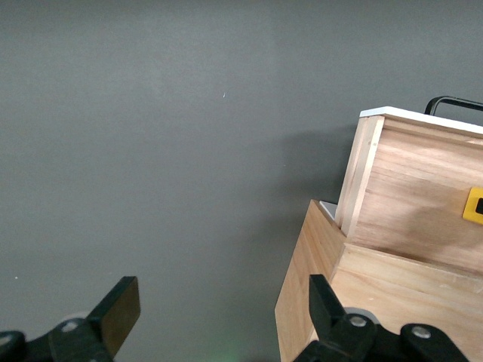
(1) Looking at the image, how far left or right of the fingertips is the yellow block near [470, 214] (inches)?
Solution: right by 13.6
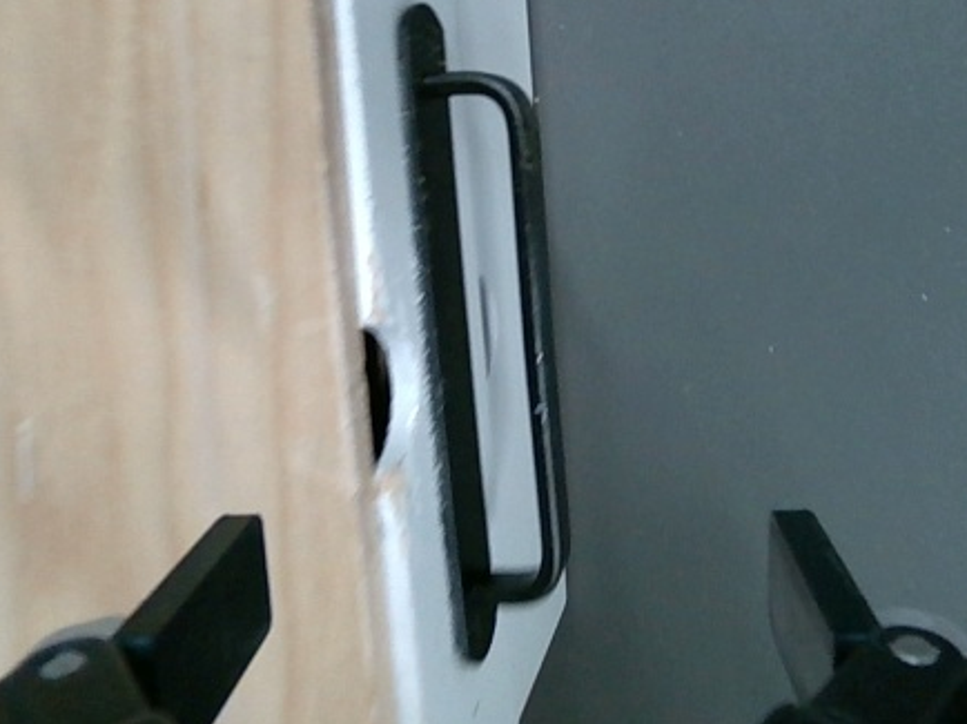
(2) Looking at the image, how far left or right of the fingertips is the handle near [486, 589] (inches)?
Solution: left by 0.7
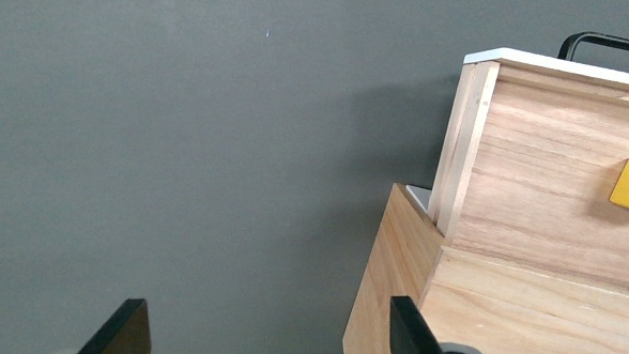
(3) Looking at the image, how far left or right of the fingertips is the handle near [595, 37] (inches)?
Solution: right by 11.1
